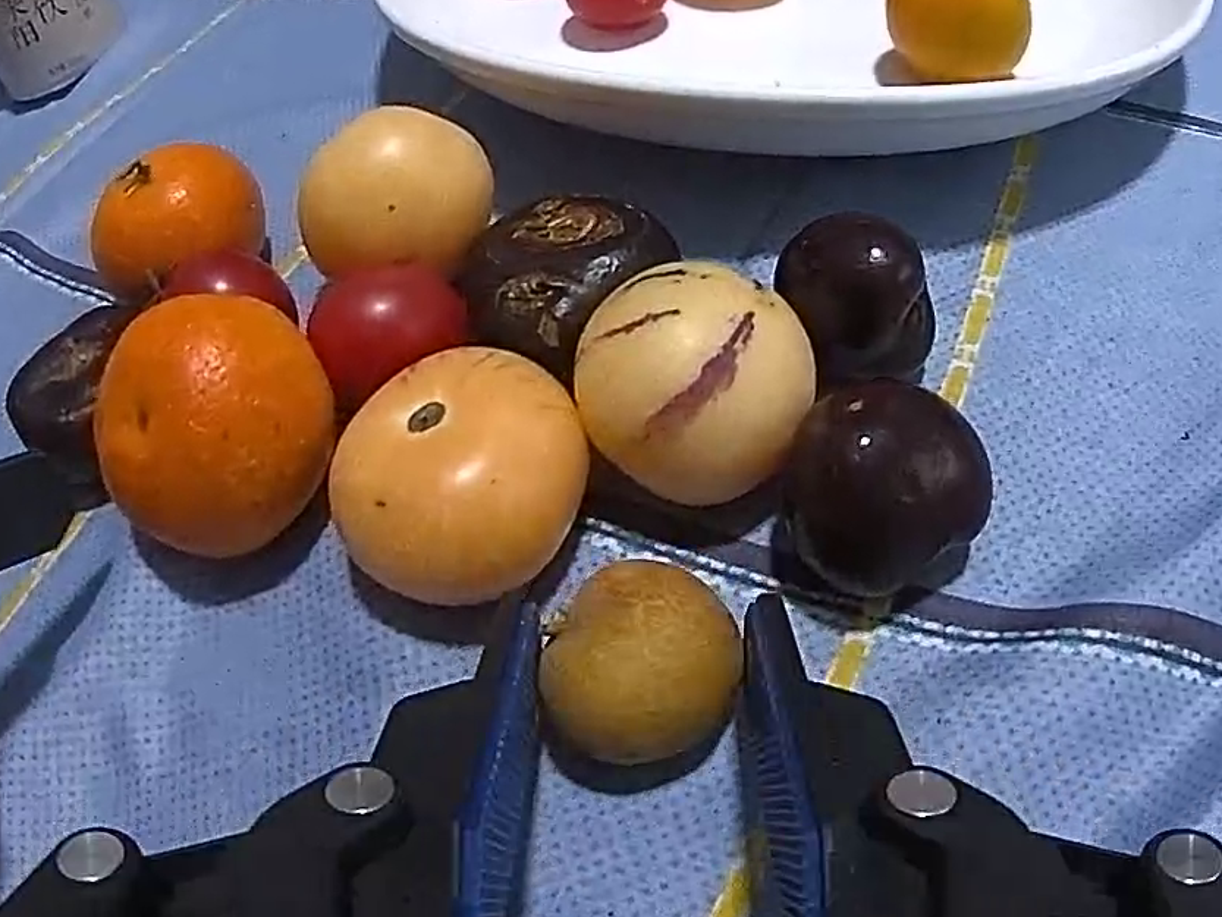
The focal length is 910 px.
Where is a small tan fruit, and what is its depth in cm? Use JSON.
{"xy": [640, 672], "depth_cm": 11.3}
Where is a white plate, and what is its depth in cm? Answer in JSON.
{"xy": [787, 115], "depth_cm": 16.9}
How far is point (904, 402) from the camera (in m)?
0.13
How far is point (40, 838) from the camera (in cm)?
12.0
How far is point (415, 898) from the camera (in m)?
0.07
